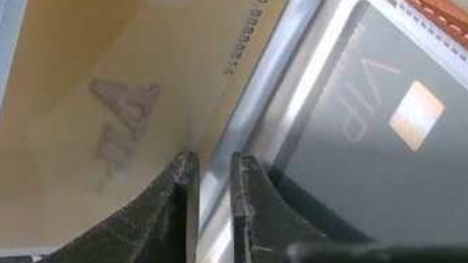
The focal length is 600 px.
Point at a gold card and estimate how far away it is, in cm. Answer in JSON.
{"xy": [156, 3], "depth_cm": 12.1}
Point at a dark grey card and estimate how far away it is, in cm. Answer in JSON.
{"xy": [403, 168], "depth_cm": 11.7}
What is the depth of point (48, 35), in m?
0.116
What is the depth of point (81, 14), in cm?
11.7
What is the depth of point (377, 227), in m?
0.123
